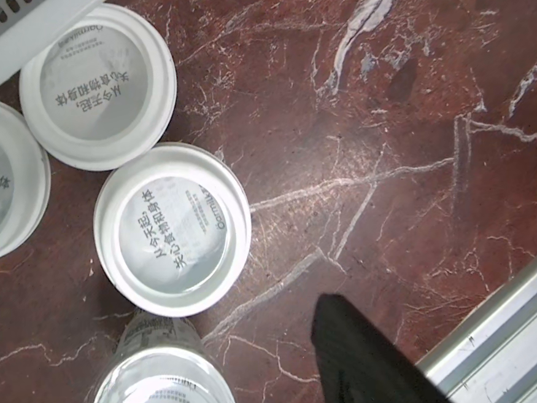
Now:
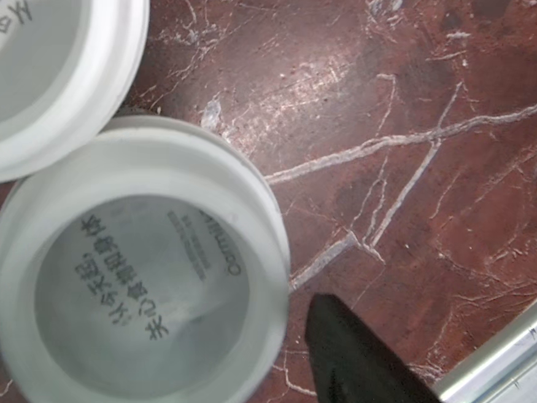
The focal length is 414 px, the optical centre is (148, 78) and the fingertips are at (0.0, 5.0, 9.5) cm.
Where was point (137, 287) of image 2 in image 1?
[169, 235]
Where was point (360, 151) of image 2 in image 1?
[320, 188]
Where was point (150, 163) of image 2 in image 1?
[176, 161]
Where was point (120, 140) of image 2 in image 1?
[161, 150]
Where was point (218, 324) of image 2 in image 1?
[213, 259]
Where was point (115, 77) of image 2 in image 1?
[160, 119]
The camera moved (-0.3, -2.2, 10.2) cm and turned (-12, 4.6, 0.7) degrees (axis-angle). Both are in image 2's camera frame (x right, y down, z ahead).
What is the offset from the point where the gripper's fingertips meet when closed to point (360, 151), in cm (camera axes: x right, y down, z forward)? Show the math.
Same point in image 1: (320, 188)
Lens distortion: small
With the camera's turn undone = (320, 188) rotated by (12, -4.6, -0.7) degrees = (278, 95)
Disparity in x = 278 − 360 = -82 px
Pixels from centre = 278 − 148 = 130 px
Depth = (focal length × move right − pixels from centre × move ahead) ÷ disparity = (414 × (-0.3) − 130 × 10.2) ÷ (-82) = (-124.2 − 1326) ÷ (-82) = -1450.2 ÷ (-82) = 17.7 cm
Right of the camera ≈ 9.1 cm
Down from the camera ≈ 2.9 cm
Offset = (right, down, depth) − fingertips = (9.1, 2.9, 17.7) − (0.0, 5.0, 9.5) = (9.1, -2.1, 8.2) cm
Would the fingertips close on that exact spot? no
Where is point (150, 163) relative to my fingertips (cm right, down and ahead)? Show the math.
Same point in image 1: (176, 161)
Lens distortion: small, but non-square pixels can throw off triangulation
Depth ≈ 8.5 cm
Right of the camera ≈ 0.0 cm
Down from the camera ≈ 1.6 cm
Offset = (right, down, depth) − fingertips = (0.0, 1.6, 8.5) − (0.0, 5.0, 9.5) = (0.0, -3.4, -1.0) cm
Would the fingertips close on that exact spot? no
